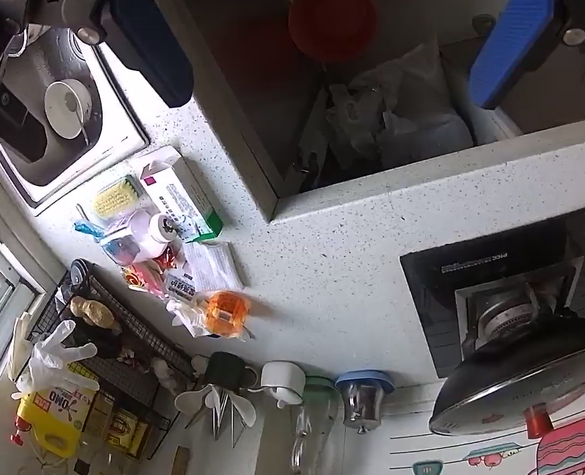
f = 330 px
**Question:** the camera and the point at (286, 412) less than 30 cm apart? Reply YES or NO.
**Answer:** NO.

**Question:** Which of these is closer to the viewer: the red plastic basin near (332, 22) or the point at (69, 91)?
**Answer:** The point at (69, 91).

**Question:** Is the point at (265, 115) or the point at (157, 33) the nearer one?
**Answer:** The point at (157, 33).

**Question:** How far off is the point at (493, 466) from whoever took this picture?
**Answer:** Approximately 46.7 cm.

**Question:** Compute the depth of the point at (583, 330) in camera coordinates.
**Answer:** Approximately 26.8 cm.

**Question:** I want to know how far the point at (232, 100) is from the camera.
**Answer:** Approximately 38.1 cm.

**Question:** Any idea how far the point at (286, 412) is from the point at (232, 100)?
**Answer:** Approximately 68.2 cm.

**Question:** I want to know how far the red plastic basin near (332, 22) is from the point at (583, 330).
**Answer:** Approximately 93.2 cm.

